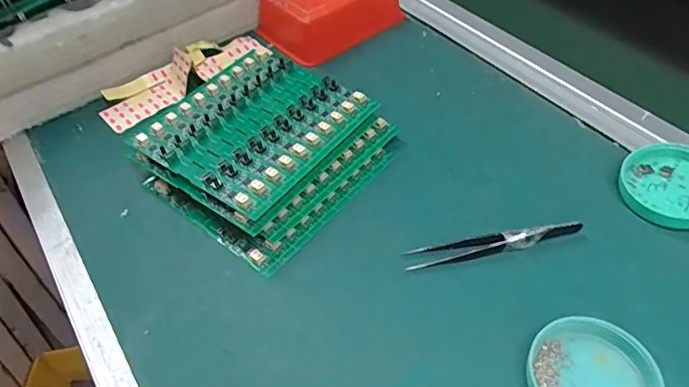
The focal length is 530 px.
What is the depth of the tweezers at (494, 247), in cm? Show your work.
Opposite edges: (410, 266), (578, 232)
Actual span across the view ≈ 11.1 cm
Span in the image = √((578 - 410)² + (266 - 232)²) = 171 px
Distance from the camera = focal length · actual span / span in the image = 530 · 11.1 / 171 = 34.4 cm
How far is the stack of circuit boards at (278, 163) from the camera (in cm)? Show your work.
Opposite edges: (189, 221), (335, 80)
Actual span across the view ≈ 15.5 cm
Span in the image = √((335 - 189)² + (221 - 80)²) = 203 px
Distance from the camera = focal length · actual span / span in the image = 530 · 15.5 / 203 = 40.5 cm
